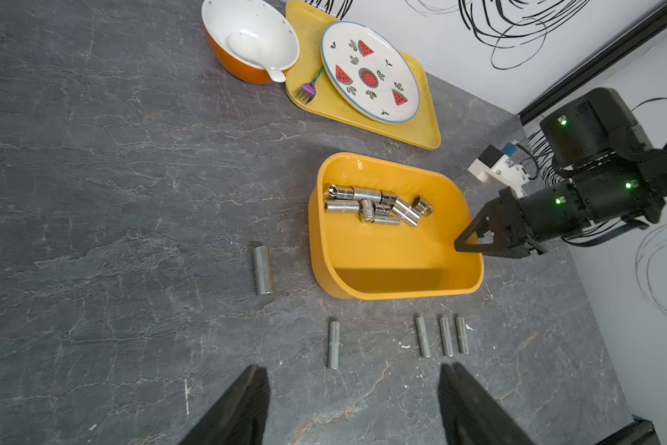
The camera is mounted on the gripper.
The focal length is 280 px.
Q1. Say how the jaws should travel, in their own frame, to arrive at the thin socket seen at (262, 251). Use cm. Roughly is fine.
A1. Left 10 cm, down 8 cm, forward 19 cm.

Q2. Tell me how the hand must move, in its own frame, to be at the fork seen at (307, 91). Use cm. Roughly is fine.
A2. Left 7 cm, up 6 cm, forward 40 cm.

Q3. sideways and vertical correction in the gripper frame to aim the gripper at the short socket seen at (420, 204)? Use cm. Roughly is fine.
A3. Right 11 cm, down 9 cm.

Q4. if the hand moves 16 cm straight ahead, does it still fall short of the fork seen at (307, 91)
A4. Yes.

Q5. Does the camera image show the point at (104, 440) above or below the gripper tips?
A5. Below.

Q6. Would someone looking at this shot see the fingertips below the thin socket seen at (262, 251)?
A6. Yes.

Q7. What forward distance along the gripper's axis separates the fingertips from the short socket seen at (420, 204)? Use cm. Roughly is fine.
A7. About 34 cm.

